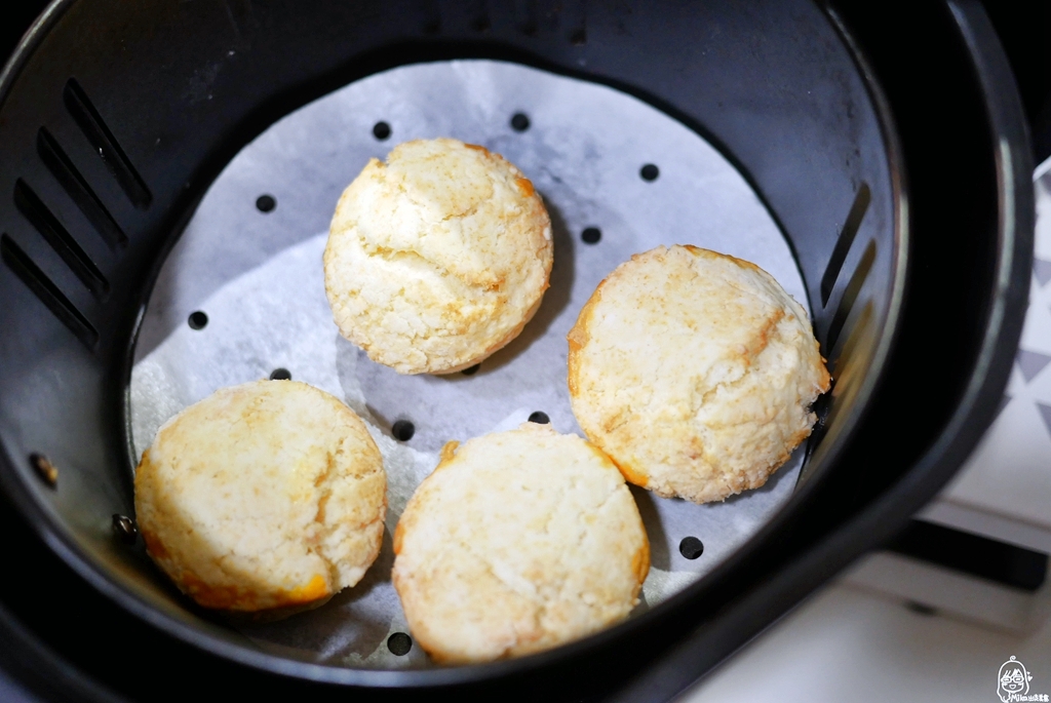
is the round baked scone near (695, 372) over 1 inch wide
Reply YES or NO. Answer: YES
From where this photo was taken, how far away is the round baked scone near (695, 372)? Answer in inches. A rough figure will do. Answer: 11 inches
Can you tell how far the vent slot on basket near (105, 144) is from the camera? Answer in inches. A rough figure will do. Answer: 12 inches
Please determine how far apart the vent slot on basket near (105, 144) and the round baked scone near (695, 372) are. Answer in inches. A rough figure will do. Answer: 6 inches
